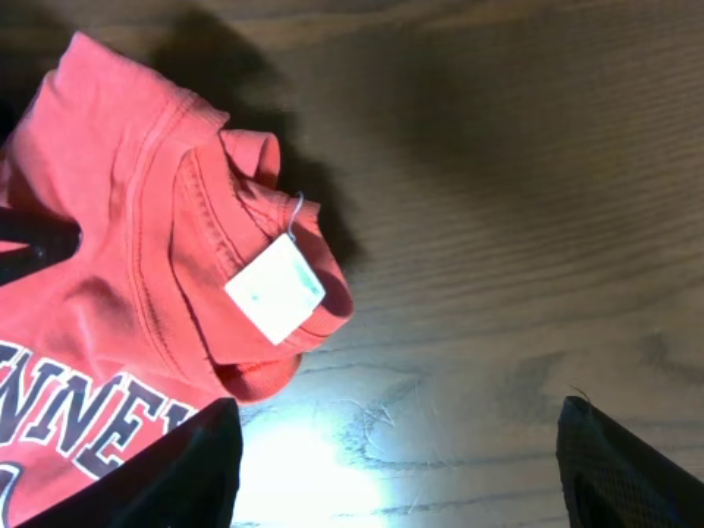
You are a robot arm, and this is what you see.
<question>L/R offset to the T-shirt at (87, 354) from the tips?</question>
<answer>left: 12.9 centimetres</answer>
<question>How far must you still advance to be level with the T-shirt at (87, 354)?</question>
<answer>approximately 8.9 centimetres</answer>
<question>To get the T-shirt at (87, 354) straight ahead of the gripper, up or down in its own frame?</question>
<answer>down</answer>
